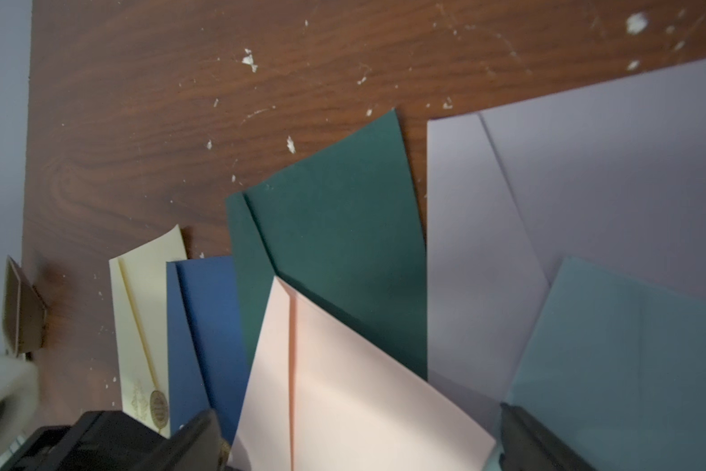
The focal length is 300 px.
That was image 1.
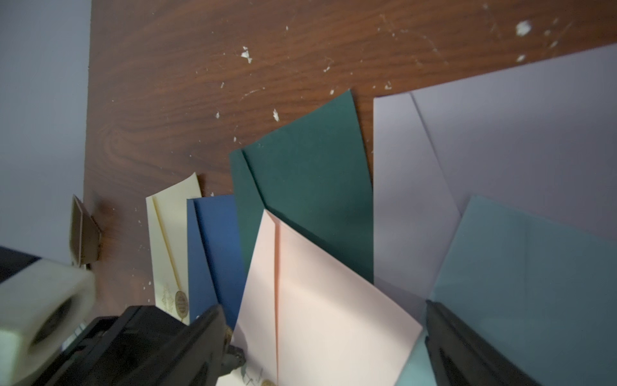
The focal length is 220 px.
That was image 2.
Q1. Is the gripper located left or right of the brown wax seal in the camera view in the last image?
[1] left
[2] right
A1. [2] right

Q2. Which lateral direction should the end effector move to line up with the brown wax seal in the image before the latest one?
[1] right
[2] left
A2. [2] left

